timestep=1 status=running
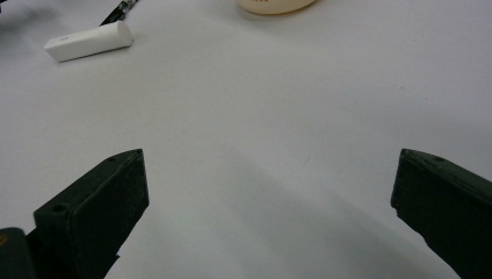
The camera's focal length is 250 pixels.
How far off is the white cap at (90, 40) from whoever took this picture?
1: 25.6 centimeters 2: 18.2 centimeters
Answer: 1
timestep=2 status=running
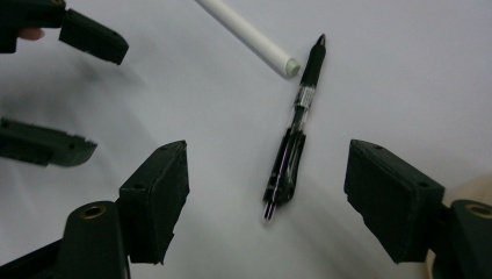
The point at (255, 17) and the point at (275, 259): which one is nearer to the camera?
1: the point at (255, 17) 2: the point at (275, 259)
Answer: 2
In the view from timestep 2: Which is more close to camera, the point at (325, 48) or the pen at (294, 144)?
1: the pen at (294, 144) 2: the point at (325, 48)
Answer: 1
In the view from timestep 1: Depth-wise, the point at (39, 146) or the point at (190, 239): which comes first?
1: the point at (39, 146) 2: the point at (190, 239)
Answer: 2
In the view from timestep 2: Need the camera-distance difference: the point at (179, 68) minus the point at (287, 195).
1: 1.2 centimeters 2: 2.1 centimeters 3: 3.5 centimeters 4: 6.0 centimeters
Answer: 4
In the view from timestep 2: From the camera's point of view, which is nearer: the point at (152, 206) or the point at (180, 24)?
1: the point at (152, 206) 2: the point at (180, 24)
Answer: 1
